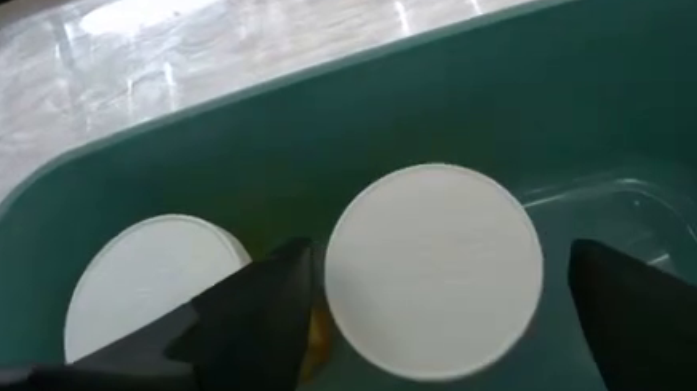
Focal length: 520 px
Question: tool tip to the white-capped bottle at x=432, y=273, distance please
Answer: 0.004 meters.

